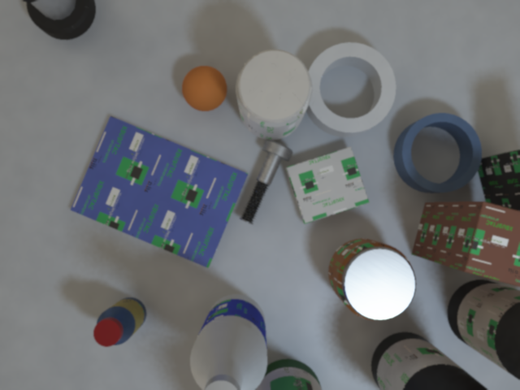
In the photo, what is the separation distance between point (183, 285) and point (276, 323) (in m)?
0.131

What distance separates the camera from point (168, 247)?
76.1cm

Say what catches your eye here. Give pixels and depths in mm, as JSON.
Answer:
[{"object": "jar", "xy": [372, 279], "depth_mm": 654}]

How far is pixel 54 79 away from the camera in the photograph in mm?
774

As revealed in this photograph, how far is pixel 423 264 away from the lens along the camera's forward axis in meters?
0.771

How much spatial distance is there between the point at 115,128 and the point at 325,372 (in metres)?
0.416

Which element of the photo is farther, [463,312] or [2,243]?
[2,243]

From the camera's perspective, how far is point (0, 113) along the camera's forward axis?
0.773 m

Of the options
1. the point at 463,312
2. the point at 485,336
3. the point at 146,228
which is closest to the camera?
the point at 485,336

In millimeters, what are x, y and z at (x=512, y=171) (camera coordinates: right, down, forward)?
(285, -26, 670)

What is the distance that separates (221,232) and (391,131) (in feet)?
0.845

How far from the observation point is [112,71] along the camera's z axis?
2.541ft

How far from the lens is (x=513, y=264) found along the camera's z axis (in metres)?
0.569

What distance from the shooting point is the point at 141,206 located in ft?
2.500

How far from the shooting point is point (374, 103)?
0.752m

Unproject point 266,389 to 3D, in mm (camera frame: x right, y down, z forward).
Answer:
(8, 220, 671)

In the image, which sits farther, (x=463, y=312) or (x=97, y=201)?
(x=97, y=201)

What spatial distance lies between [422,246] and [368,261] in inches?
4.42
